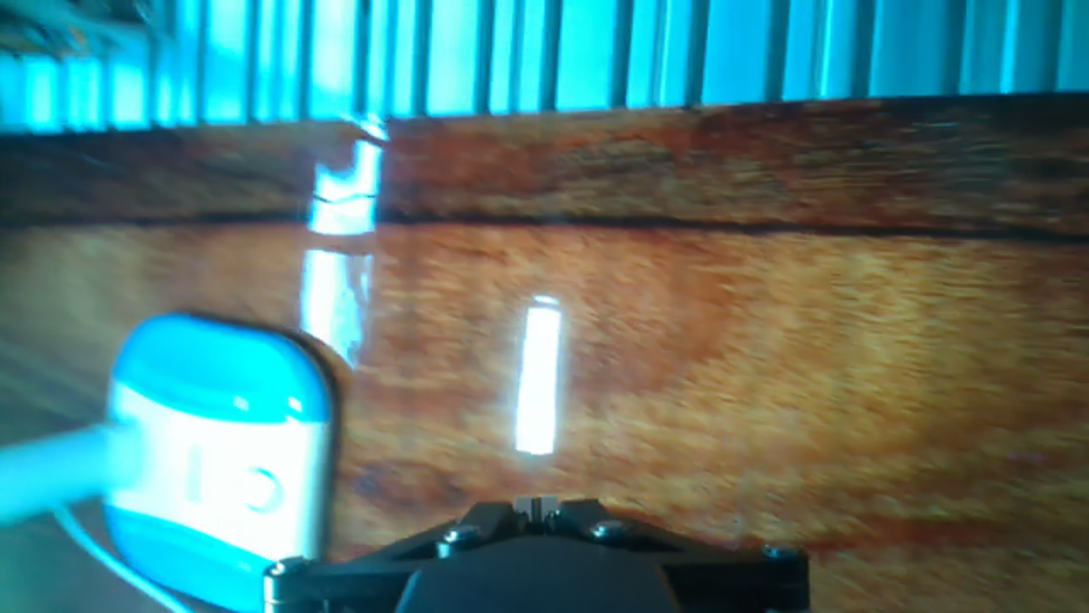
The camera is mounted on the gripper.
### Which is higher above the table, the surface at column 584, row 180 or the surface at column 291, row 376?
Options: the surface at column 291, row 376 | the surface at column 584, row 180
the surface at column 291, row 376

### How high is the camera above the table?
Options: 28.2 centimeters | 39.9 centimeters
39.9 centimeters

